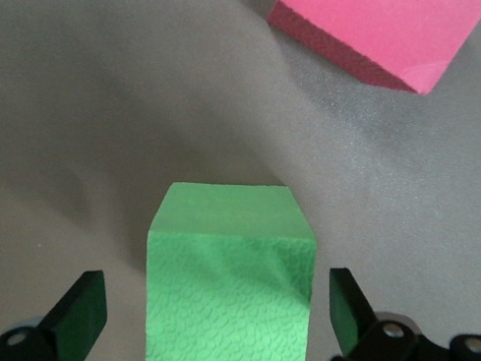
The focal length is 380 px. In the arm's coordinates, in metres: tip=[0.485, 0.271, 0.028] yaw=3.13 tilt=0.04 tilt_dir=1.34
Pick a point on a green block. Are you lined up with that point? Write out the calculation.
Green block: pixel (227, 286)
Where the gripper would land: (218, 273)
Error right in the picture: about 0.006 m
Error up in the picture: about 0.009 m, ignoring height (the point only appears below the landing spot because of the viewpoint)
Picture right, in the arm's axes = (cos(yaw), sin(yaw)) = (cos(3.13), sin(3.13)) = (-1.000, 0.012)
Picture up, in the arm's axes = (-sin(yaw), cos(yaw)) = (-0.012, -1.000)
Move = error right * picture right + error up * picture up = 0.006 * (-1.000, 0.012) + 0.009 * (-0.012, -1.000) = (-0.006, -0.009) m
Target = tip + move = (0.485, 0.271) + (-0.006, -0.009) = (0.479, 0.262) m
Distance to move = sqrt((-0.006)^2 + (-0.009)^2) = 0.011 m
Lined up (within 0.02 m)? 0.011 < 0.02, so yes
